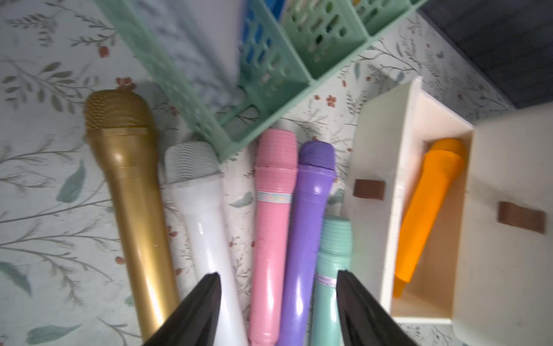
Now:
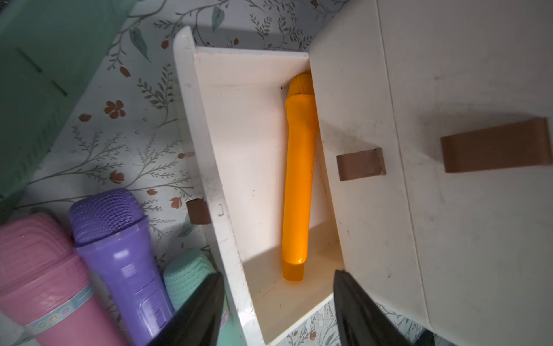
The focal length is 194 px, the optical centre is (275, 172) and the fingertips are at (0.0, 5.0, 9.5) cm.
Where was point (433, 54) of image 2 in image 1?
out of view
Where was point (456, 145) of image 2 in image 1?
out of view
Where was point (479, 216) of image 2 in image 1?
out of view
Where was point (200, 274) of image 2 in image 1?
[348, 233]
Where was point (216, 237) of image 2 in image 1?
[391, 209]
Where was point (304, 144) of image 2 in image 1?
[439, 188]
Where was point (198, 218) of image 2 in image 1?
[372, 193]
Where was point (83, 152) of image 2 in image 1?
[307, 116]
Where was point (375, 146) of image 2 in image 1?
[539, 210]
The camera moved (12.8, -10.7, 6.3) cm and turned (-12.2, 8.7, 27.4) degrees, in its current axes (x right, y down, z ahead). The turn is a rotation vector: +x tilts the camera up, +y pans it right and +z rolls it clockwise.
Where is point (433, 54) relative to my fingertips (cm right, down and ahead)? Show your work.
Match in image 1: out of view, so can't triangulate
Depth by eye ≈ 11.8 cm
Right of the camera ≈ 9.6 cm
Down from the camera ≈ -6.8 cm
Offset = (right, down, depth) - fingertips = (9.6, -6.8, 11.8) - (0.0, 5.0, 9.5) = (9.6, -11.8, 2.3) cm
Between the fingers? no
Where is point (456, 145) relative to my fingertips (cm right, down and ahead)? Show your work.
Match in image 1: out of view, so can't triangulate
Depth by eye ≈ 10.9 cm
Right of the camera = (x - centre x) · depth / focal length = (456 - 275) · 10.9 / 194 = 10.2 cm
Down from the camera = (y - centre y) · depth / focal length = (145 - 172) · 10.9 / 194 = -1.5 cm
Offset = (right, down, depth) - fingertips = (10.2, -1.5, 10.9) - (0.0, 5.0, 9.5) = (10.2, -6.5, 1.4) cm
Between the fingers? no
